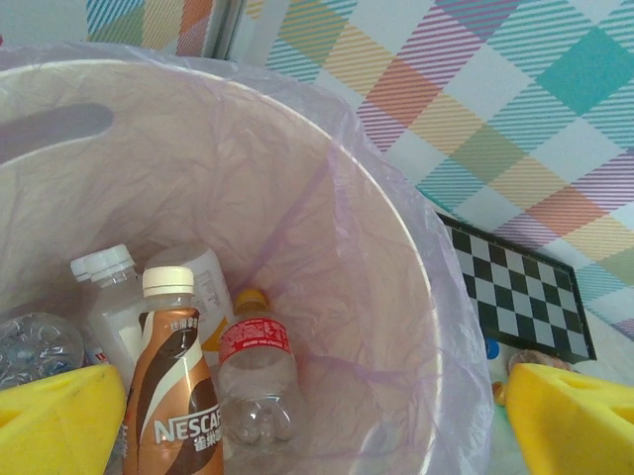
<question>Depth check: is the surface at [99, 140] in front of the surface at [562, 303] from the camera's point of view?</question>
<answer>Yep.</answer>
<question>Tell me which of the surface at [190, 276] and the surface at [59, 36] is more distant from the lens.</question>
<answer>The surface at [59, 36].</answer>
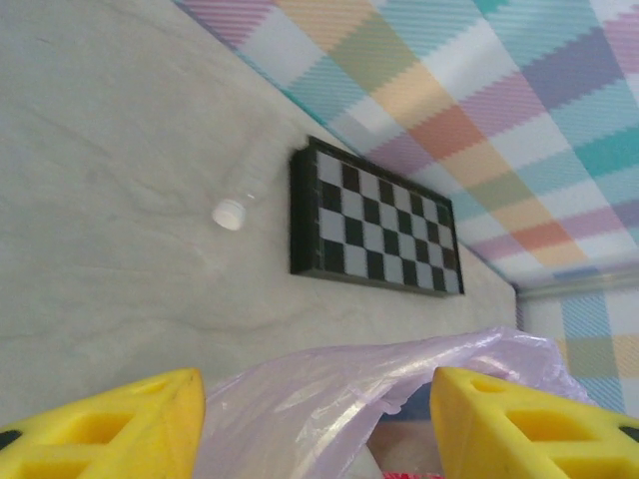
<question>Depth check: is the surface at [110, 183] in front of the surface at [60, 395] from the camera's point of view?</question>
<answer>Nope.</answer>
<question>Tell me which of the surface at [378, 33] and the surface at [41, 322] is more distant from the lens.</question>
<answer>The surface at [378, 33].</answer>
